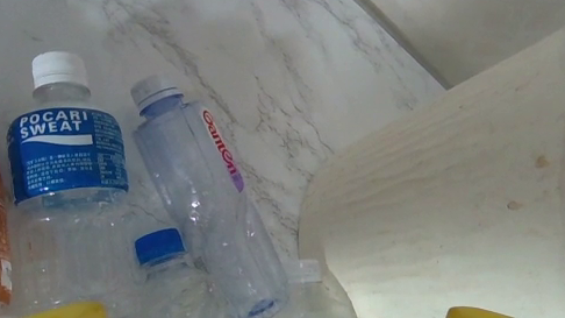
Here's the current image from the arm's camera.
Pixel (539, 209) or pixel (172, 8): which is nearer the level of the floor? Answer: pixel (172, 8)
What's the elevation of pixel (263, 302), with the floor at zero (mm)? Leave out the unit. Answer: 39
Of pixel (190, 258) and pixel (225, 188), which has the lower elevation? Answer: pixel (190, 258)
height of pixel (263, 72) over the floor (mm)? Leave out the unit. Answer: 0
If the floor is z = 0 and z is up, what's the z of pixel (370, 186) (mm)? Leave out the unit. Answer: 91
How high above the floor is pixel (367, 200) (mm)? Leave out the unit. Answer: 89
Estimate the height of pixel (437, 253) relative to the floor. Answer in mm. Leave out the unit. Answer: 143
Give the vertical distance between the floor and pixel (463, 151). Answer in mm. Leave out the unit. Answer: 171
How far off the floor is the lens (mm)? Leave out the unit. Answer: 312
